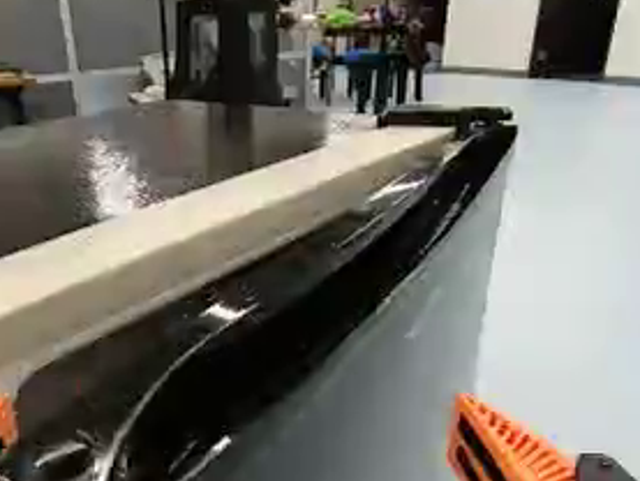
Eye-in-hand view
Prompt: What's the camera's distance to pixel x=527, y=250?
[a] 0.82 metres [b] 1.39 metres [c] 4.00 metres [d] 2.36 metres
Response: [d] 2.36 metres

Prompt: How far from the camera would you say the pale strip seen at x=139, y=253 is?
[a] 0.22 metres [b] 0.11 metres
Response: [a] 0.22 metres

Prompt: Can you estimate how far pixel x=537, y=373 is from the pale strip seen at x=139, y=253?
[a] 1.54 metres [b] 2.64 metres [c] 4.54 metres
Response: [a] 1.54 metres

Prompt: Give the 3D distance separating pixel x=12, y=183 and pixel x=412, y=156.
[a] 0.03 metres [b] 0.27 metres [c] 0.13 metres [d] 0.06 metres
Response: [b] 0.27 metres

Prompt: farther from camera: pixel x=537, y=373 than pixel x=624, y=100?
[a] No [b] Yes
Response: [a] No

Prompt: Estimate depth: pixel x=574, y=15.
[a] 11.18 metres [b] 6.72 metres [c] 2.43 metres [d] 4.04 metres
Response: [b] 6.72 metres

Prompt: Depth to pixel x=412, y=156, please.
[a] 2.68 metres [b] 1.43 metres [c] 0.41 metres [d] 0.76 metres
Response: [c] 0.41 metres

